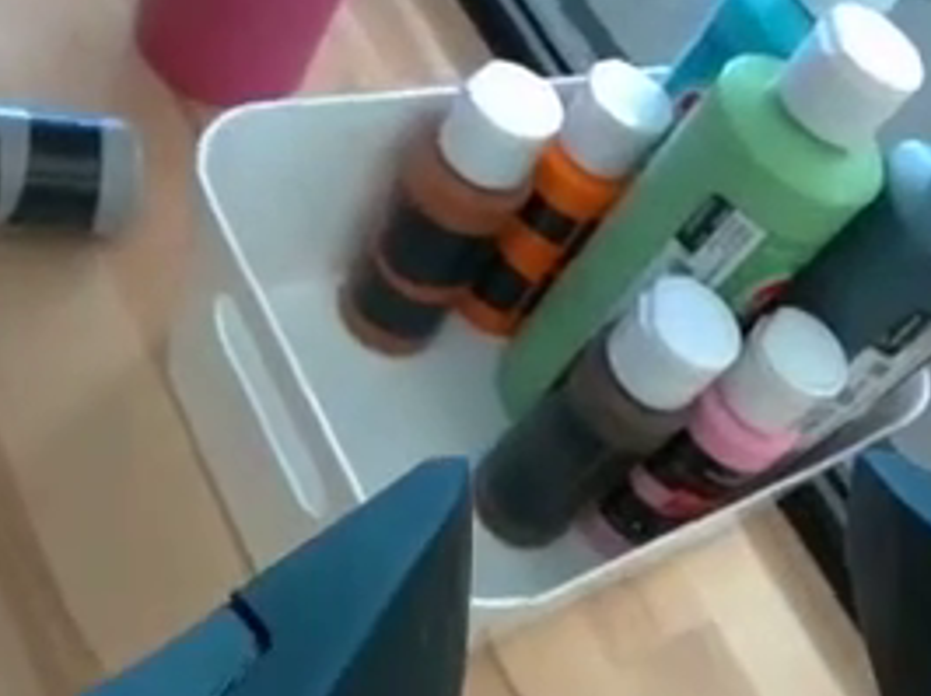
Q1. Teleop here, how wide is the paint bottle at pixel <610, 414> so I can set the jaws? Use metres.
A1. Approximately 0.028 m

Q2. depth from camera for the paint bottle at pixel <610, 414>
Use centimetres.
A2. Approximately 28.8 cm

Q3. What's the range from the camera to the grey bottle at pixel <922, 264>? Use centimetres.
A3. Approximately 28.4 cm

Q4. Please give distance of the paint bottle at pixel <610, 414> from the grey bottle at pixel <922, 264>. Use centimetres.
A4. Approximately 8.6 cm

